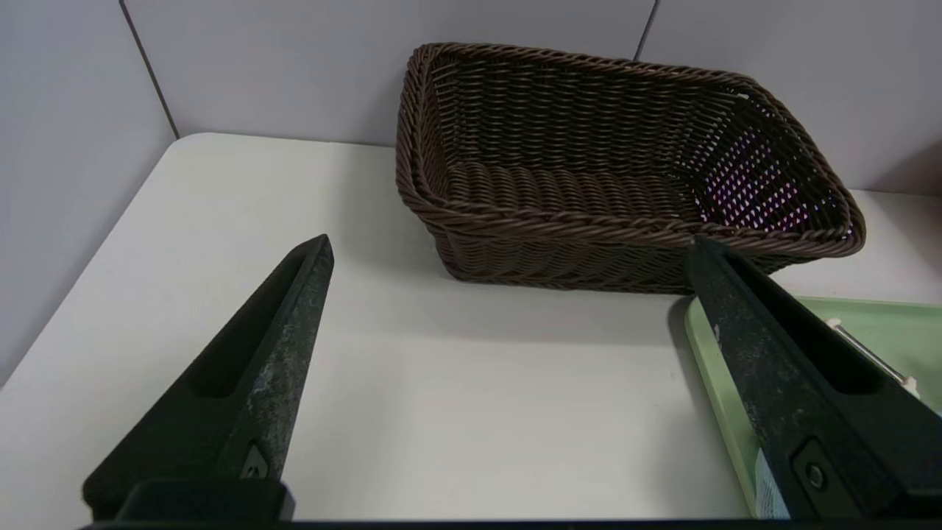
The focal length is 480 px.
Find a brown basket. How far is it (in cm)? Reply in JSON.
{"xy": [625, 177], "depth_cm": 43.9}
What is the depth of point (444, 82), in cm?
37.7
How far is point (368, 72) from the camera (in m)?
0.402
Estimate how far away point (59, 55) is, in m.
0.303
